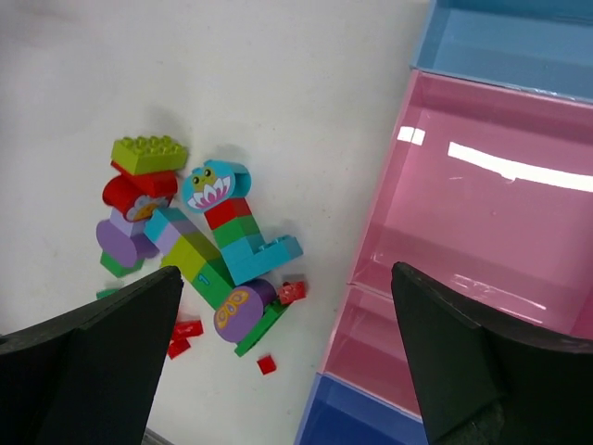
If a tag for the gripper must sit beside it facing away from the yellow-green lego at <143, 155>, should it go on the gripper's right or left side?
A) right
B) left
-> A
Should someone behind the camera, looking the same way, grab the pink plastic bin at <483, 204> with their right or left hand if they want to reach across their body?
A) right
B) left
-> B
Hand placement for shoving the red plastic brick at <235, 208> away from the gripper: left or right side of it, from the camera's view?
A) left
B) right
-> B
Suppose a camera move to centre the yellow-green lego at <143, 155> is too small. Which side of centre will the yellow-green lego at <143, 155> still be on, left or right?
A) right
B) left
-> B
